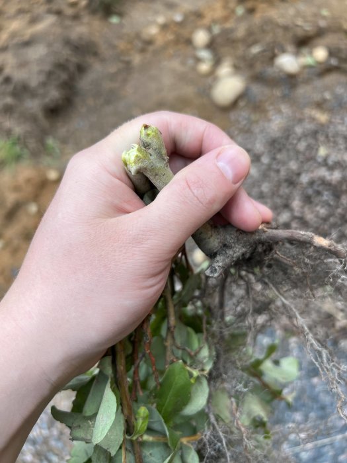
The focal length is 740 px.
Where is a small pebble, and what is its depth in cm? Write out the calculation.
Pixel: (227, 90)
Opposite edges: (213, 101), (243, 78)
Span in the image = √((243 - 213)² + (101 - 78)²) = 38 px
True span ≈ 5.5 cm
Depth = focal length × true span / span in the image = 740 × 5.5 / 38 = 107.1 cm
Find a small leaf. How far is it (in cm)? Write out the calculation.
Pixel: (173, 391)
Opposite edges: (166, 422), (181, 362)
Span in the image = √((181 - 166)² + (422 - 362)²) = 62 px
True span ≈ 4.0 cm
Depth = focal length × true span / span in the image = 740 × 4.0 / 62 = 47.7 cm
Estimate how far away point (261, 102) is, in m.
1.05
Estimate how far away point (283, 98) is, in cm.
104.0
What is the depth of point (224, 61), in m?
1.12
